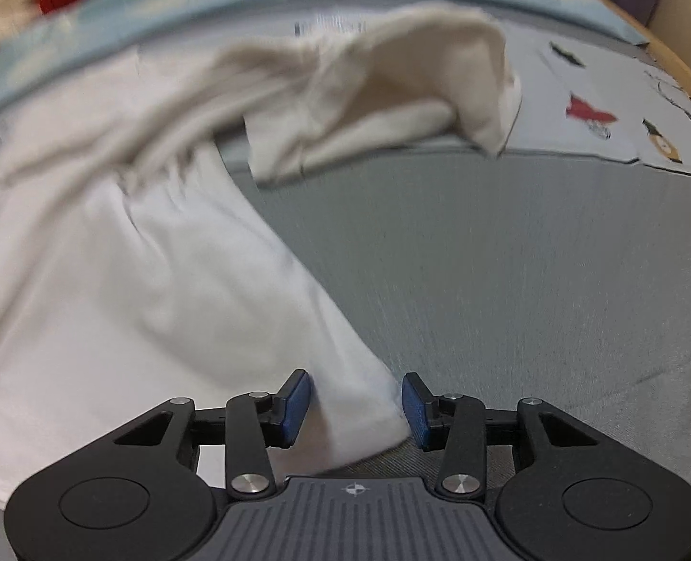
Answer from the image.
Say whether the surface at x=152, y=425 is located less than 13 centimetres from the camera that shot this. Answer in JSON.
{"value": true}
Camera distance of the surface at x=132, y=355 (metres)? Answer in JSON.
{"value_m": 0.160}
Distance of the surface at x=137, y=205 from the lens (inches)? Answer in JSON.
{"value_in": 8.4}
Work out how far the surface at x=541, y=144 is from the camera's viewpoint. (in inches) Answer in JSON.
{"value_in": 10.4}
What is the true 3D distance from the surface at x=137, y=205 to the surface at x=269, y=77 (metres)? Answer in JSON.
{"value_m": 0.131}
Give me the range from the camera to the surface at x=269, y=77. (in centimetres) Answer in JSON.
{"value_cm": 23.1}
